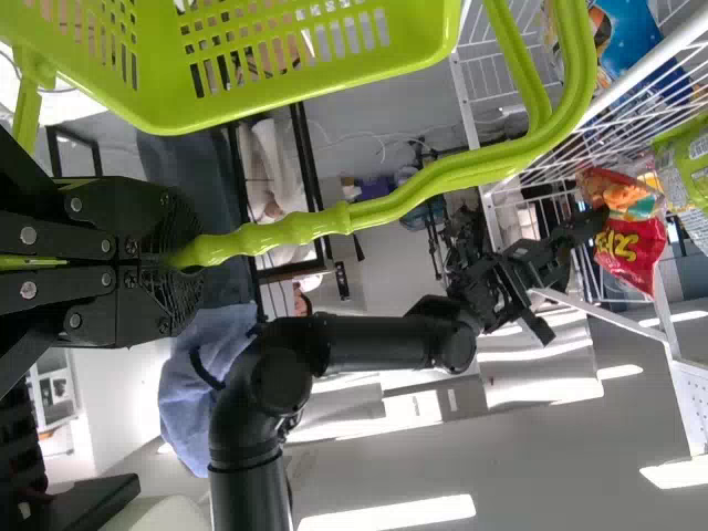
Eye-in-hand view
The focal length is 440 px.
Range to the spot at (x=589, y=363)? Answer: 389.6 cm
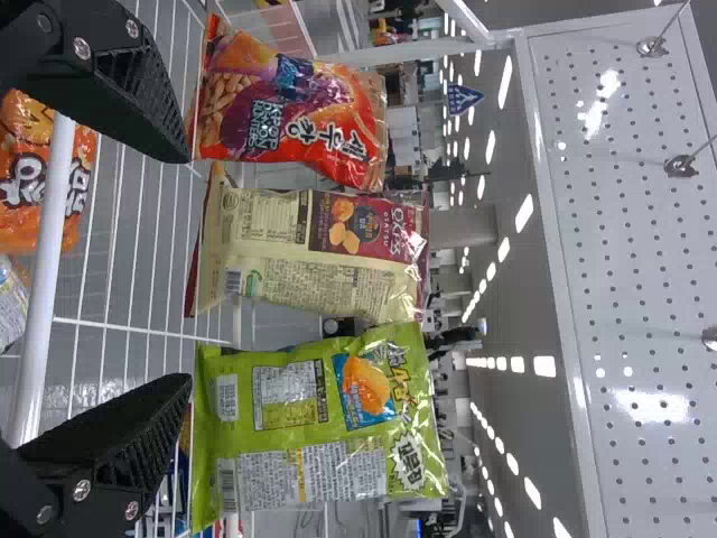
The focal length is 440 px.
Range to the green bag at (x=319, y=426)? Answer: 39.1 cm
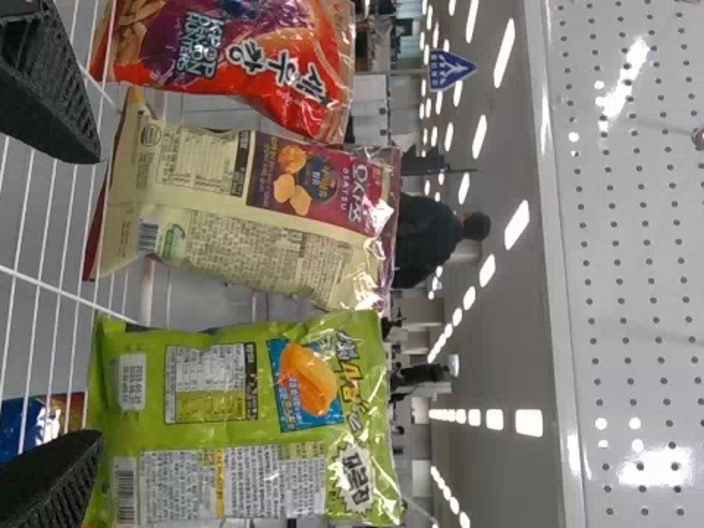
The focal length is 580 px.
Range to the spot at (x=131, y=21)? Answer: 45.2 cm
